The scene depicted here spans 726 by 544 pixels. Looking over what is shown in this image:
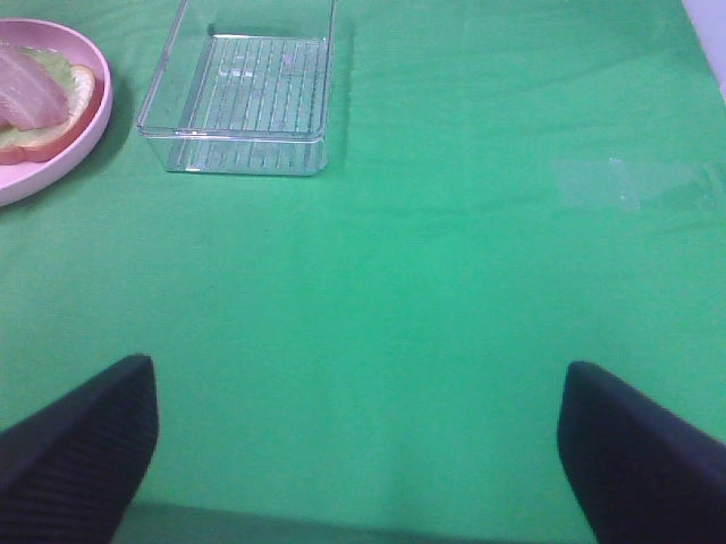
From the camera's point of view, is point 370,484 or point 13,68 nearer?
point 370,484

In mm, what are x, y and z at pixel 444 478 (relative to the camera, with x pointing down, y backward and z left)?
(122, -307, -43)

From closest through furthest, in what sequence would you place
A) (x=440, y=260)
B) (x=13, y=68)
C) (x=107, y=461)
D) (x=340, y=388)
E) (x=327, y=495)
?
1. (x=107, y=461)
2. (x=327, y=495)
3. (x=340, y=388)
4. (x=440, y=260)
5. (x=13, y=68)

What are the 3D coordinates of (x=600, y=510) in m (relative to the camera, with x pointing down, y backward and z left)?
(0.048, -0.106, -0.044)

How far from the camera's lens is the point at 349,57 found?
1.678ft

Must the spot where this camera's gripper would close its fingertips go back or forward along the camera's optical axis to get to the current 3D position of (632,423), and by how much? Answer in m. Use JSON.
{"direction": "back", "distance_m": 0.024}

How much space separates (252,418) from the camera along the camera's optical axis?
0.33 m

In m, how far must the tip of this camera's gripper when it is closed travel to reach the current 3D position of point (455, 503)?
0.21

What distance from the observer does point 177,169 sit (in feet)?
1.42

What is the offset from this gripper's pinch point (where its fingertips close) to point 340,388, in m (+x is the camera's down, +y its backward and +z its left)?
(0.049, -0.215, 0.013)

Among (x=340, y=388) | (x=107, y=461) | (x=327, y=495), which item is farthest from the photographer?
(x=340, y=388)

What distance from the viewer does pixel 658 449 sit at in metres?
0.09

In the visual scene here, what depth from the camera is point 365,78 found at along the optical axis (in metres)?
0.49

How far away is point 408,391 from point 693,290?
0.20 meters

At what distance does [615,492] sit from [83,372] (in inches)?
12.66

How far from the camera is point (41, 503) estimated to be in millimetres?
76

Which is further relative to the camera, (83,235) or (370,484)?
(83,235)

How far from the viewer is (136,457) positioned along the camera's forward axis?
0.353ft

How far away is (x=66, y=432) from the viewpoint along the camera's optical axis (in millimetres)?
84

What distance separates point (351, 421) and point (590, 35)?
16.48 inches

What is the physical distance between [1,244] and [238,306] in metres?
0.17

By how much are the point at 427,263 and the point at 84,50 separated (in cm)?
33.2

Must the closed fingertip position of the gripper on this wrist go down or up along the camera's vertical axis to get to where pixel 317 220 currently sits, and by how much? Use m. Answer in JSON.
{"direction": "up", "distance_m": 0.054}

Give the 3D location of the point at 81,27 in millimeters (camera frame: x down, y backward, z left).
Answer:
(-209, -533, 263)

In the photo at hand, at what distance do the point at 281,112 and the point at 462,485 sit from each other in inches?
12.41

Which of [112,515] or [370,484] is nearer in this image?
[112,515]

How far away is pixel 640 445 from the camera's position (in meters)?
0.10
